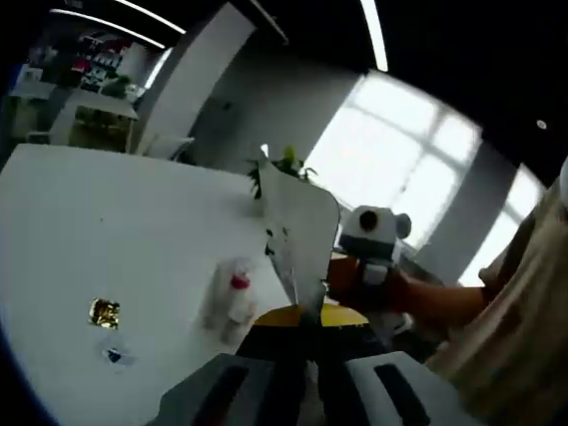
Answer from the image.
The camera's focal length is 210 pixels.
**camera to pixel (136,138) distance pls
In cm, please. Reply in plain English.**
In camera coordinates, pixel (136,138) has a depth of 209.2 centimetres.

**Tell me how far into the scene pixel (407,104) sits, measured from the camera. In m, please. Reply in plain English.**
Looking through the camera, pixel (407,104) is about 1.910 metres away.

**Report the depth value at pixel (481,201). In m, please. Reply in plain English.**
Looking through the camera, pixel (481,201) is about 1.533 metres away.

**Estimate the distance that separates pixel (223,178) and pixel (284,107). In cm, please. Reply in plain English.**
Going straight from pixel (223,178) to pixel (284,107) covers 168.1 centimetres.

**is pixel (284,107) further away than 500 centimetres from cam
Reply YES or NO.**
NO

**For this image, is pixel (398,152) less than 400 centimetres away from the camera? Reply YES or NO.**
YES

